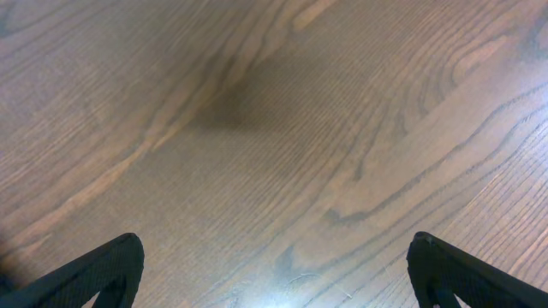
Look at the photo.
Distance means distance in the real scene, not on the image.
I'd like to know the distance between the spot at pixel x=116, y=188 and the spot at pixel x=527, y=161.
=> ~18 inches
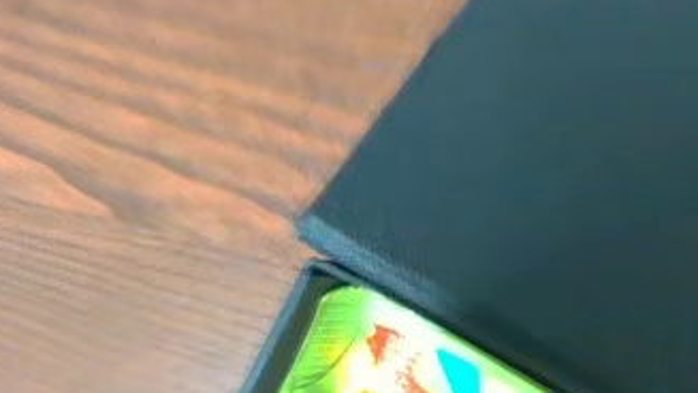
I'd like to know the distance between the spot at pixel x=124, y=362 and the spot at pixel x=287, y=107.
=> ~4 inches
